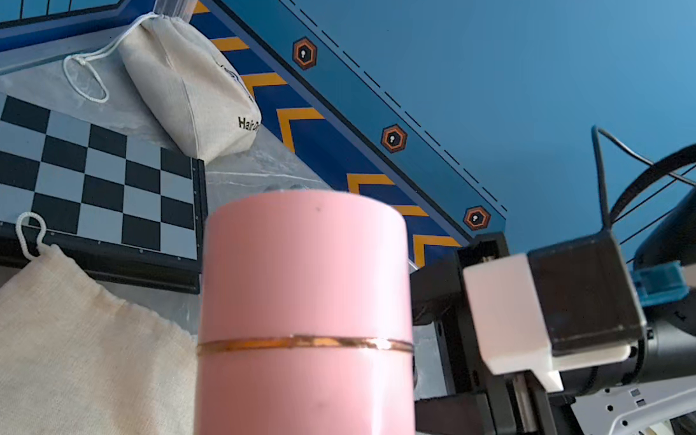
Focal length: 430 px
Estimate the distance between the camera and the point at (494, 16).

approximately 64.5cm

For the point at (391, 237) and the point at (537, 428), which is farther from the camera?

the point at (537, 428)

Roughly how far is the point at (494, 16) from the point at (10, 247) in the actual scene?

approximately 63.5cm

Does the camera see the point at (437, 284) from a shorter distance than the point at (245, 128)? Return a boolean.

true

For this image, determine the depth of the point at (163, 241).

approximately 42.1cm

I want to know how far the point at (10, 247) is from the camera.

approximately 34.5cm

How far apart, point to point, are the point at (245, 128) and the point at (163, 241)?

approximately 21.7cm

